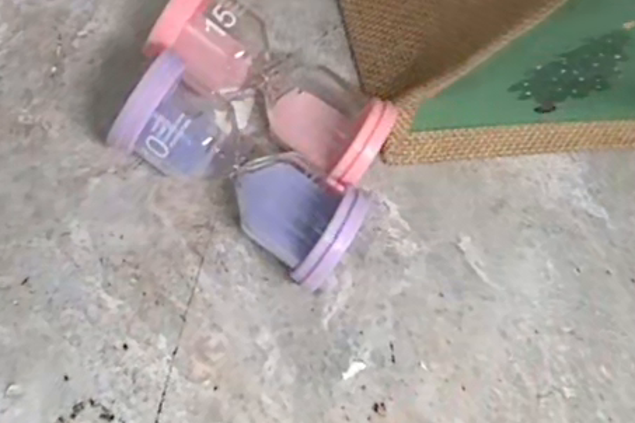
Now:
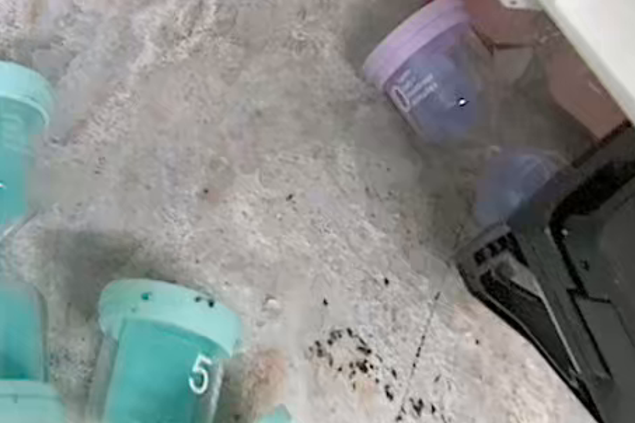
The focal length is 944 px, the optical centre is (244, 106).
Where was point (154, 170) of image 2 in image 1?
out of view
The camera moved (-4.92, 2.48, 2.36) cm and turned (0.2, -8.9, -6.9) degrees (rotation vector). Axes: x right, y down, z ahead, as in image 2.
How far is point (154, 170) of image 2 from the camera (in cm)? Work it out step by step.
Match in image 1: out of view, so can't triangulate
Estimated depth ≈ 32.4 cm
